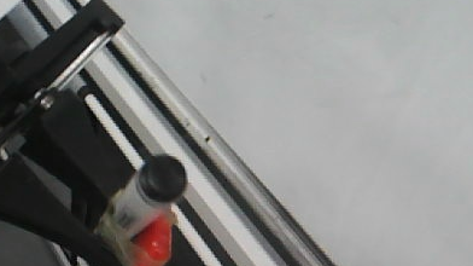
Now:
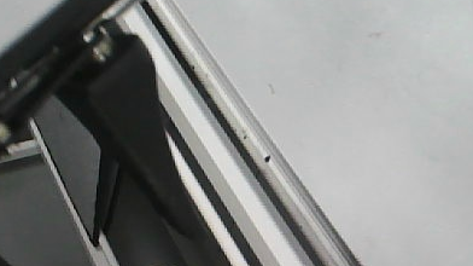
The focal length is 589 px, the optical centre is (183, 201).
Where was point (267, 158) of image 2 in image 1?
[207, 139]
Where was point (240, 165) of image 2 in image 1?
[187, 151]
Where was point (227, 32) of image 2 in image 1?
[162, 37]
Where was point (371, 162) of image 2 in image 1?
[282, 122]
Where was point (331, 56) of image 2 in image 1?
[241, 40]
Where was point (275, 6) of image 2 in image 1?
[196, 7]
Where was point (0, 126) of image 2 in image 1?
moved
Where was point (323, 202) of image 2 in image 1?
[254, 166]
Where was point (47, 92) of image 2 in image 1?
moved
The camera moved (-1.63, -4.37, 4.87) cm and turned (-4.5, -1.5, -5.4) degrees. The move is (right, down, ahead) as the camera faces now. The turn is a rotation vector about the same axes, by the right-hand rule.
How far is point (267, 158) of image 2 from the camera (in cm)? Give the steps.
Same point in image 1: (207, 139)
Lens distortion: small
Without the rotation = (207, 139) rotated by (4.5, 1.5, 5.4) degrees = (231, 95)
Parallax in y = 95 - 158 = -63 px
Pixels from centre = 95 - 201 = -106 px
Depth = (focal length * move down - pixels from centre * move ahead) / parallax = (589 * (-4.37) - (-106) * 4.87) / (-63) = (-2573.93 - (-516.22)) / (-63) = -2057.71 / (-63) = 32.7 cm
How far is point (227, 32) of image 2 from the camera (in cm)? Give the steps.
Same point in image 1: (162, 37)
Lens distortion: small
Without the rotation = (162, 37) rotated by (4.5, 1.5, 5.4) degrees = (195, -15)
Parallax in y = -15 - 32 = -47 px
Pixels from centre = -15 - 201 = -216 px
Depth = (focal length * move down - pixels from centre * move ahead) / parallax = (589 * (-4.37) - (-216) * 4.87) / (-47) = (-2573.93 - (-1051.92)) / (-47) = -1522.01 / (-47) = 32.4 cm
